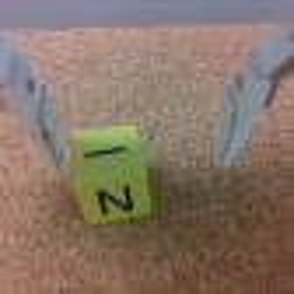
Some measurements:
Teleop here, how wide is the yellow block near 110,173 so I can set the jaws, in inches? Best guess: 1.3 inches.
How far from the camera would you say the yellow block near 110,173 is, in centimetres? It's roughly 17.0 centimetres from the lens.
